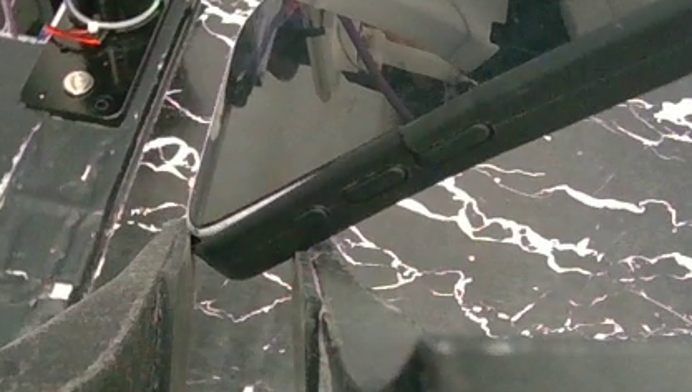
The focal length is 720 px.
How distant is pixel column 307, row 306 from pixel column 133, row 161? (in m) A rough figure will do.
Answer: The actual distance between pixel column 133, row 161 and pixel column 307, row 306 is close to 0.36 metres.
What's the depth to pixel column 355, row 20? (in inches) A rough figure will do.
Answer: Looking through the camera, pixel column 355, row 20 is about 5 inches away.
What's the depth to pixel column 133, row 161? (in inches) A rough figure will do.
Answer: The depth of pixel column 133, row 161 is 17 inches.
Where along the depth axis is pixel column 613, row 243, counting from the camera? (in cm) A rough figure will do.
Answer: Pixel column 613, row 243 appears at a camera distance of 45 centimetres.
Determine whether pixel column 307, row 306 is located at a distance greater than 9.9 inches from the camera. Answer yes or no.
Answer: no
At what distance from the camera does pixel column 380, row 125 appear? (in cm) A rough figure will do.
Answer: The distance from the camera to pixel column 380, row 125 is 11 centimetres.
